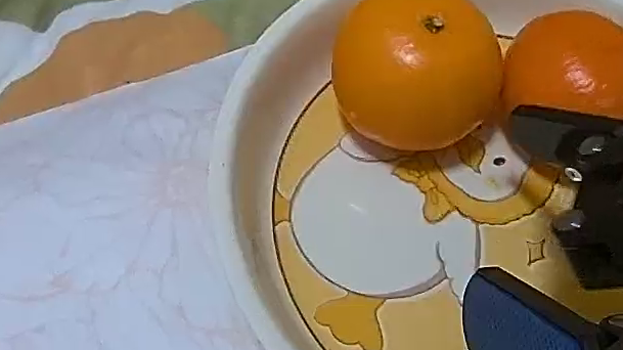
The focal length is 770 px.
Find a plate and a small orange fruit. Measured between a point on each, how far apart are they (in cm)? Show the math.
Plate: pixel (351, 252), depth ≈ 24.0 cm
Small orange fruit: pixel (413, 53), depth ≈ 23.6 cm
Difference across the image ≈ 6.6 cm
Depth difference = 24.0 - 23.6 = 0.4 cm
Distance = √(difference across the image² + depth difference²) = √(6.6² + 0.4²) = 6.6 cm
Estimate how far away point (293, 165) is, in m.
0.26
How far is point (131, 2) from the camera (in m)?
0.57
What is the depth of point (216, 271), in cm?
24.4
